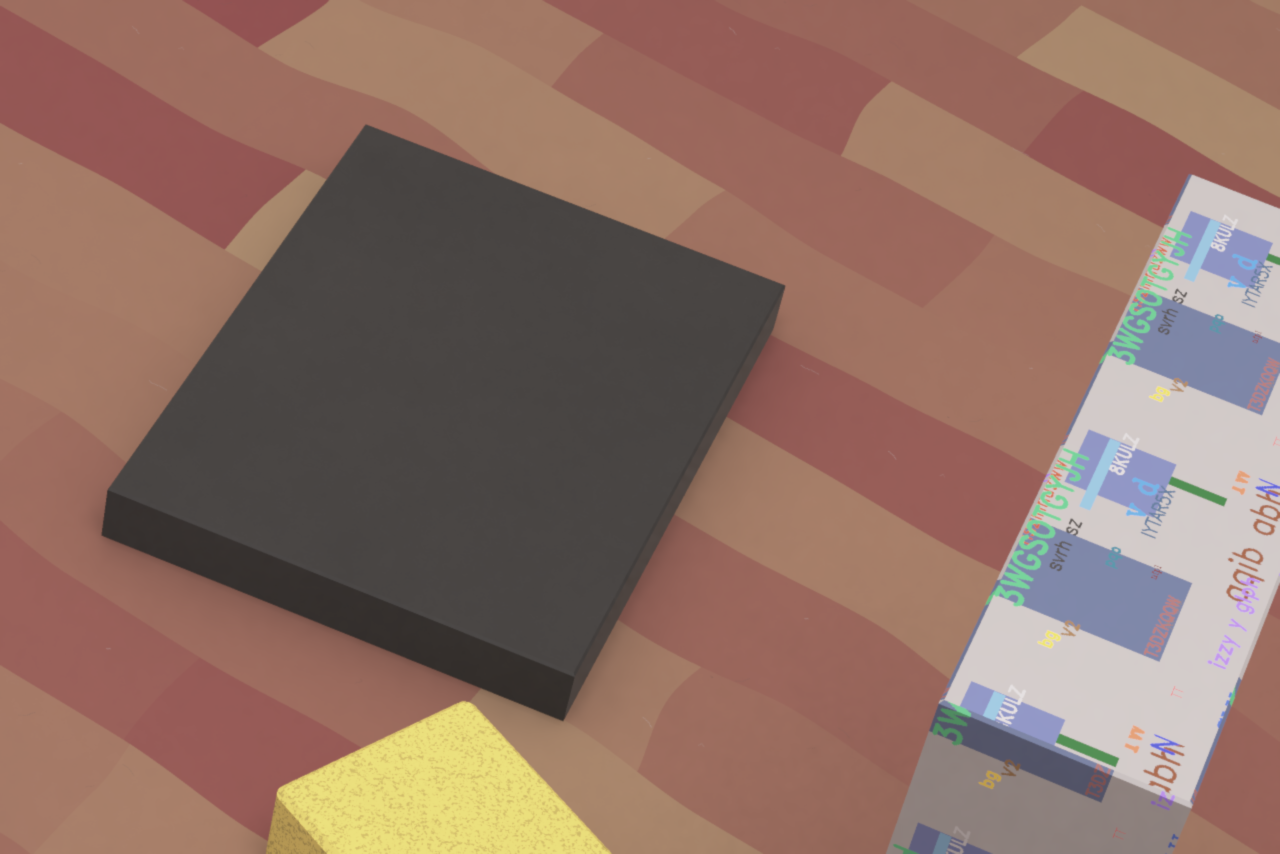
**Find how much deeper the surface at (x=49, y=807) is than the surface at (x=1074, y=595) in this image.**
Roughly 29 cm farther from the camera.

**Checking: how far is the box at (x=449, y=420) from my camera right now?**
Roughly 124 cm.

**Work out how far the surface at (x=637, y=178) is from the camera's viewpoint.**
About 138 cm from the camera.

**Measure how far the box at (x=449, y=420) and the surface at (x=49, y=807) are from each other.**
They're about 19 cm apart.

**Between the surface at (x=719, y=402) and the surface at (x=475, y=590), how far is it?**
About 12 cm.

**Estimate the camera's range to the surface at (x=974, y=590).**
Roughly 126 cm.

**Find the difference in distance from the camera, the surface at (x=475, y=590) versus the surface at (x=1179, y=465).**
The gap is 31 cm.

